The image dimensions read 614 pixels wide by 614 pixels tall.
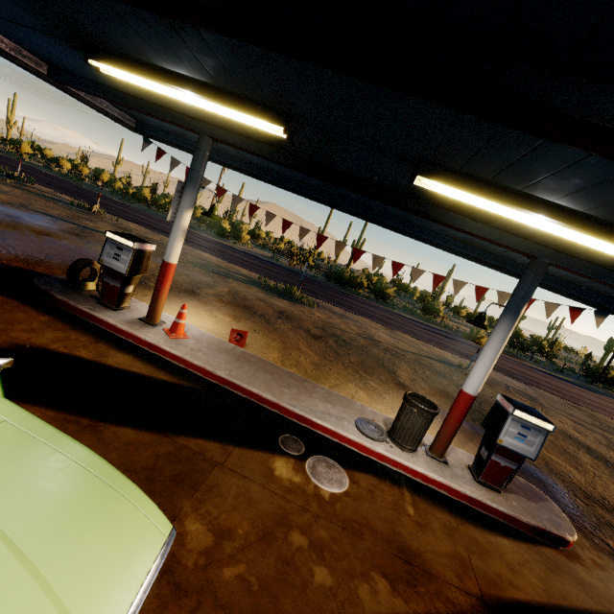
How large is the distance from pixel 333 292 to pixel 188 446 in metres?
18.3

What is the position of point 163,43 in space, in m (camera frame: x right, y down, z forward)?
(-1.49, -2.74, 3.19)

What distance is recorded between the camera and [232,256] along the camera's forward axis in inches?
790

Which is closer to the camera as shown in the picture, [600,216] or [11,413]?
[11,413]

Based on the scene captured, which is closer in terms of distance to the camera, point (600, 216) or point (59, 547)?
point (59, 547)

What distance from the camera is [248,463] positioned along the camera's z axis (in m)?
4.09

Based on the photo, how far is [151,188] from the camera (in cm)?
7125

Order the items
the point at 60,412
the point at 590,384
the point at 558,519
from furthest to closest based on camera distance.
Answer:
the point at 590,384 → the point at 558,519 → the point at 60,412

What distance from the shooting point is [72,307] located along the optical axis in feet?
19.8

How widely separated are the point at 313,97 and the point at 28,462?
378cm

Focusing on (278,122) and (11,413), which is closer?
(11,413)

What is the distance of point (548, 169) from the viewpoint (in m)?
2.65

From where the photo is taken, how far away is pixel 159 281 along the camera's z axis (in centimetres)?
628

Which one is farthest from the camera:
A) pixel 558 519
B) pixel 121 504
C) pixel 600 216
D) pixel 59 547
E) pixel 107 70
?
pixel 558 519

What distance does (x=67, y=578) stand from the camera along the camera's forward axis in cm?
160

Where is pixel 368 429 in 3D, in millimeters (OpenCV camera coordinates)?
(1131, 2235, 5609)

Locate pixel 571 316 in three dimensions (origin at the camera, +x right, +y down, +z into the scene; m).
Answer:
(5.94, 0.20, 6.89)

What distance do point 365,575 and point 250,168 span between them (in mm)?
8289

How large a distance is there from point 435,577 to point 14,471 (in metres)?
4.22

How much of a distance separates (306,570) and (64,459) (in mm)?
2466

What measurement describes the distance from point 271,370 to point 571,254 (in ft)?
18.5

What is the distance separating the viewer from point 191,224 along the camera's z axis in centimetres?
3019

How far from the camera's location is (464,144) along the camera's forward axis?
2.79m
